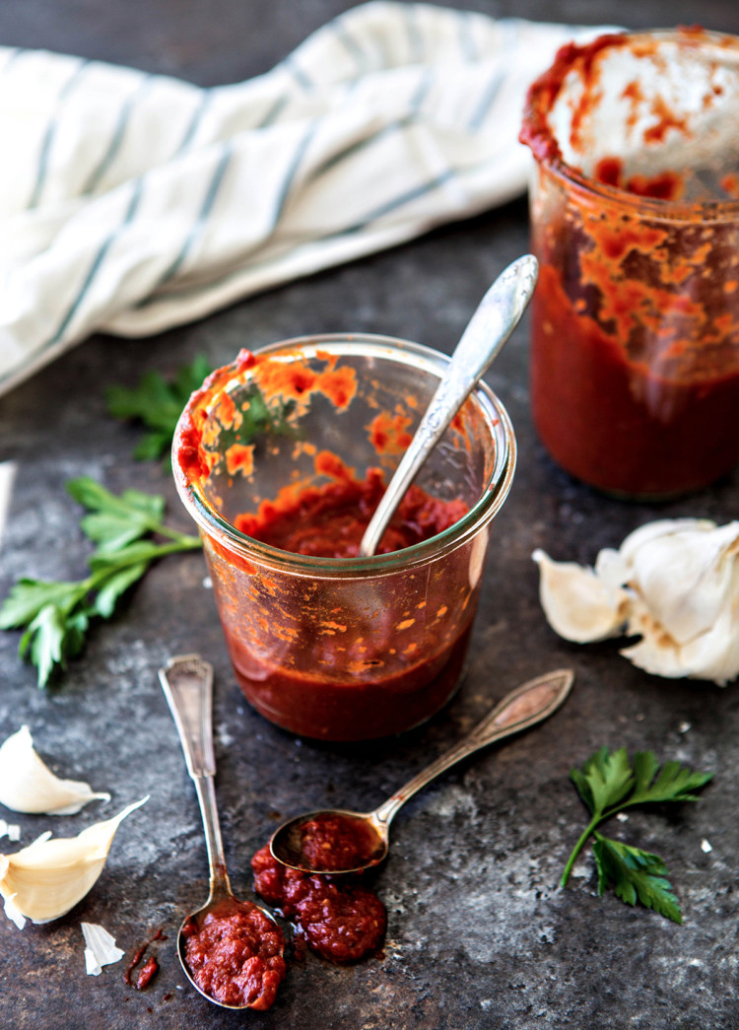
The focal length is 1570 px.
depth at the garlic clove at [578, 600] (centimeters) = 45.3
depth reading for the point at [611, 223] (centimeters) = 43.9
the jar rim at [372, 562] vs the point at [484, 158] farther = point at [484, 158]
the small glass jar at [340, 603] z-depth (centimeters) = 38.6
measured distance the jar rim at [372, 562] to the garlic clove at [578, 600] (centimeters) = 10.0
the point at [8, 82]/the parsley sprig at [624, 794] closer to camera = parsley sprig at [624, 794]
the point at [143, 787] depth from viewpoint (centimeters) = 41.9
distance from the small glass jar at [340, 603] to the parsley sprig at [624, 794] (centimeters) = 9.6
